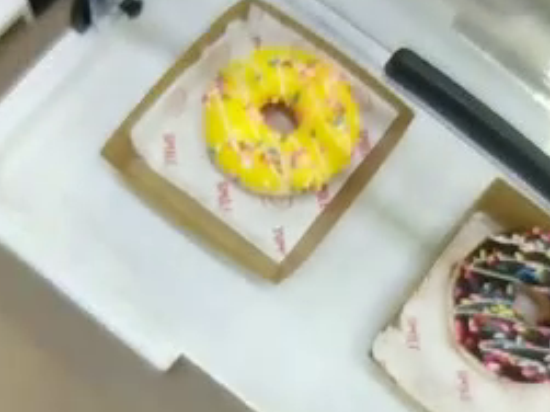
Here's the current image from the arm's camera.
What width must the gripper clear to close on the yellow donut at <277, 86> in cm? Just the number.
9
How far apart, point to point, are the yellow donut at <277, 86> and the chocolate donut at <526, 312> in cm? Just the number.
20
